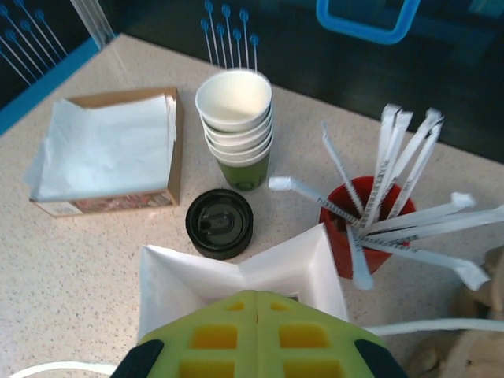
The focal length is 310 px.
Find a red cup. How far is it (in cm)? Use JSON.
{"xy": [363, 184], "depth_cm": 36.2}
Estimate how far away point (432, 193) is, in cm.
47.0
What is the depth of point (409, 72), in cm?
45.0
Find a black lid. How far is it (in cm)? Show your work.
Pixel: (219, 218)
Edge pixels: (186, 224), (252, 224)
Apparent size = 252 - 186 = 66 px
True size ~ 8.8 cm
Depth = focal length * true size / apparent size = 310 * 8.8 / 66 = 41.3 cm
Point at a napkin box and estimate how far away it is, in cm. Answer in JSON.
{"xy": [163, 197], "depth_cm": 45.9}
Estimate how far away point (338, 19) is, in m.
0.443
